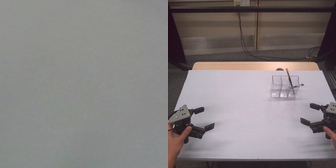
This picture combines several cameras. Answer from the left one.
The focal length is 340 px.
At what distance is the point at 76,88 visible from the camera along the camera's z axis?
0.238 m

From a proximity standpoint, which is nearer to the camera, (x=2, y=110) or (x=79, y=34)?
(x=2, y=110)

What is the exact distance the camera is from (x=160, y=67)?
27.0 cm

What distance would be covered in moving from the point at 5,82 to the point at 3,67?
0.057ft

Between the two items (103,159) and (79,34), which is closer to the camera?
(103,159)

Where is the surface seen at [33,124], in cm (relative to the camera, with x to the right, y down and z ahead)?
(-3.2, 2.5, 20.9)

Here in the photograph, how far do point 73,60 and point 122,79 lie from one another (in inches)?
1.62

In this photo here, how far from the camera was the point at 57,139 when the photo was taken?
0.202 m

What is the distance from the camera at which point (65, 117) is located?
0.708 ft

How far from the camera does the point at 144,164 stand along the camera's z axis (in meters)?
0.197

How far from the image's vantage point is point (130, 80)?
0.253m

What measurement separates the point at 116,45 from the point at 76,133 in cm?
10.6

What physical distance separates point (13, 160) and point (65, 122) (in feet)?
0.139

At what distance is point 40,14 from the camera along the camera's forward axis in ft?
1.020

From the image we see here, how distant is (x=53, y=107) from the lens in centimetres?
22.1

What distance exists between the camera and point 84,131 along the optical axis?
209 millimetres

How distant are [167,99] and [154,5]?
0.145 metres

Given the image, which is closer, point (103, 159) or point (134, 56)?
point (103, 159)

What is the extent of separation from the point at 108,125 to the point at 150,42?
0.360ft

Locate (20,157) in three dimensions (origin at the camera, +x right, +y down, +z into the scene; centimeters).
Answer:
(-3.5, 4.1, 18.9)

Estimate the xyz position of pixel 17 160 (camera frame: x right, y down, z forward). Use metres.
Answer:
(-0.037, 0.042, 0.187)
